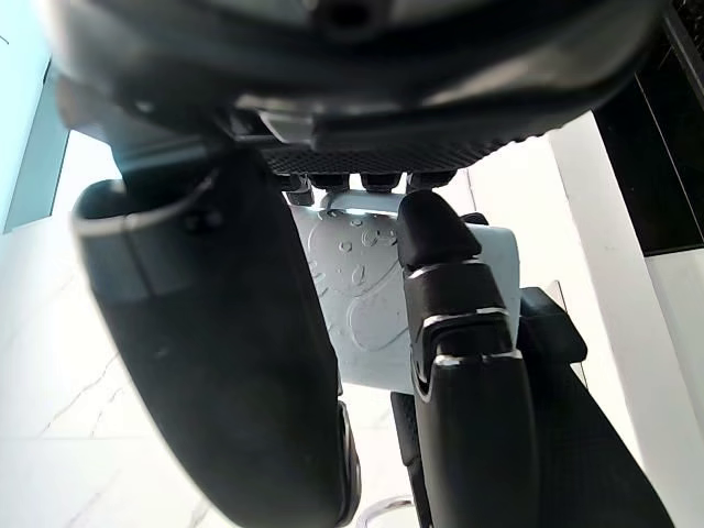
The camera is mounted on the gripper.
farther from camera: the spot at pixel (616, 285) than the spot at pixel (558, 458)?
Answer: yep
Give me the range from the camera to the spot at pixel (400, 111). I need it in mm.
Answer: around 51 mm
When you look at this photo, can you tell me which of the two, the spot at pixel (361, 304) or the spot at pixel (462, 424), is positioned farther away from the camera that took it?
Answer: the spot at pixel (361, 304)
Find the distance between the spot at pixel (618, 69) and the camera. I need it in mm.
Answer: around 50 mm
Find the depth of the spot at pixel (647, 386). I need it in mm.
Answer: around 226 mm
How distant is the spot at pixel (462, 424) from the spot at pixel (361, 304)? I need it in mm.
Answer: around 45 mm
